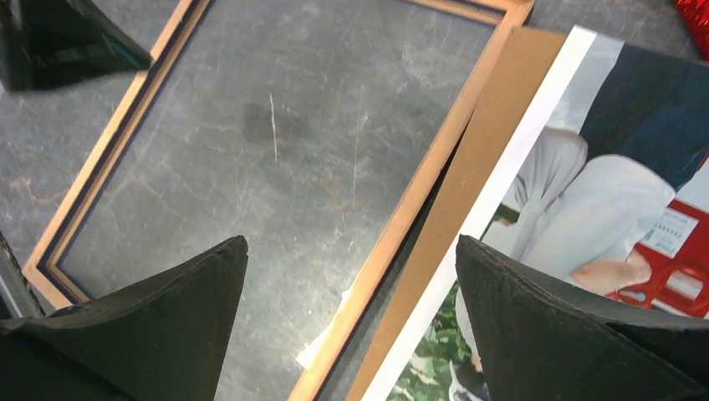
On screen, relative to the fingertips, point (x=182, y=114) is higher.
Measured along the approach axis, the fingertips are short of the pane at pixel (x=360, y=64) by 22 centimeters.
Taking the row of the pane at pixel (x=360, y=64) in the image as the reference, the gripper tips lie below it.
